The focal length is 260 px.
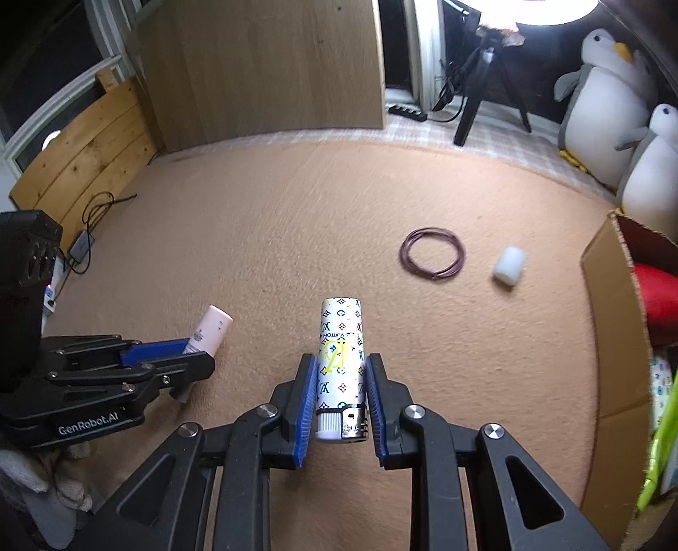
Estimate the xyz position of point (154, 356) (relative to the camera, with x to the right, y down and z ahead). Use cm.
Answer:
(-12.4, 4.2, 14.0)

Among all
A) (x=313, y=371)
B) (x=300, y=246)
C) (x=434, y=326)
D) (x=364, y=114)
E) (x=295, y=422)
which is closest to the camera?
(x=295, y=422)

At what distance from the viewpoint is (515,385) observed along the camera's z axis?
0.448 ft

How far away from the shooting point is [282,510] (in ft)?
0.400

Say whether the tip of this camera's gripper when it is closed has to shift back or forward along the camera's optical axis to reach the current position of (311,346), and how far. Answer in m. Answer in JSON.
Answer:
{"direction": "forward", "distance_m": 0.050}

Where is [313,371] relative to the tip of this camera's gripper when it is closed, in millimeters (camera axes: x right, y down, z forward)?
(-12, -5, -24)

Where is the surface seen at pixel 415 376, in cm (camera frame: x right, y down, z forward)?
(4.8, 5.2, 15.6)

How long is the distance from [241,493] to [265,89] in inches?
19.18

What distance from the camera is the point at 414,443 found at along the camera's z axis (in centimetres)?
6.7

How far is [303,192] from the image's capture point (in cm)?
26.9

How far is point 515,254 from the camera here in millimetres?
172

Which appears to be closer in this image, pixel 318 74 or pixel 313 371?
pixel 313 371

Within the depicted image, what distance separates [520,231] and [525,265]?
0.040 metres

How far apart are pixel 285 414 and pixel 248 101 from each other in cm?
48.7

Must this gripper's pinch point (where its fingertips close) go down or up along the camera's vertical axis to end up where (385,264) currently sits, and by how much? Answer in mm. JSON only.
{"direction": "up", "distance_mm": 60}

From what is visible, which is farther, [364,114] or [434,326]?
[364,114]

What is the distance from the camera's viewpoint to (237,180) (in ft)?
1.035

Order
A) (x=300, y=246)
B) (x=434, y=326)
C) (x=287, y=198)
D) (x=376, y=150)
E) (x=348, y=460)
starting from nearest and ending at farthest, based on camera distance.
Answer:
(x=348, y=460), (x=434, y=326), (x=300, y=246), (x=287, y=198), (x=376, y=150)

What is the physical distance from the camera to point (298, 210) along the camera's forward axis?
0.255 metres

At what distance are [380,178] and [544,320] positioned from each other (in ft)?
0.693

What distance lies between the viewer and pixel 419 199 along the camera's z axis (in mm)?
234

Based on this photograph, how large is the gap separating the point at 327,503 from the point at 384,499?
35 millimetres

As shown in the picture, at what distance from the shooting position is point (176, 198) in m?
0.339

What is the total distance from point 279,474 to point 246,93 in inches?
20.51

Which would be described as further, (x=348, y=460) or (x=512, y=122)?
(x=512, y=122)

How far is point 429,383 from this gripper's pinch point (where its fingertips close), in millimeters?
63

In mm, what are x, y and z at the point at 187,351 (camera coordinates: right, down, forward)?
(-100, 37, 148)
